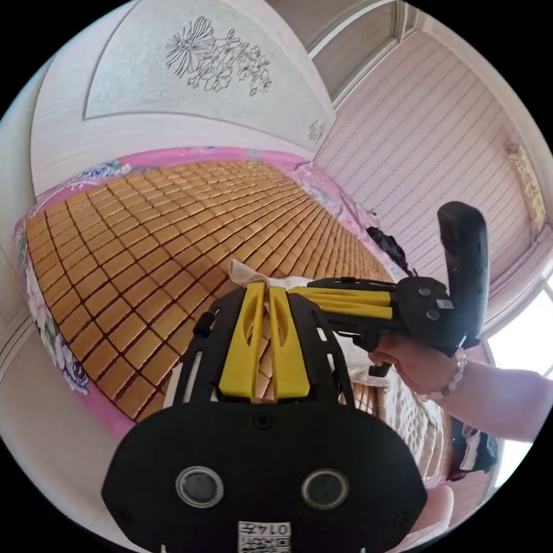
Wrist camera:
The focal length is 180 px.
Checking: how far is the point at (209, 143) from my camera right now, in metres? The distance from the camera to the point at (209, 143) is 0.531 m.
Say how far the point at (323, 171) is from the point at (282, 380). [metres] The 3D distance between the point at (323, 171) and the point at (282, 380) comes to 2.322 m.
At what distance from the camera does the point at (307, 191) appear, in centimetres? The distance from the camera to the point at (307, 191) is 89.4 cm.
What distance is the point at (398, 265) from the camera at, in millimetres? From the lens, the point at (398, 265) is about 1298 mm away.
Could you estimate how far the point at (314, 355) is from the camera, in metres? The point at (314, 355) is at a depth of 0.073 m.
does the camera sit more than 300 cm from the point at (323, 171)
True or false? False
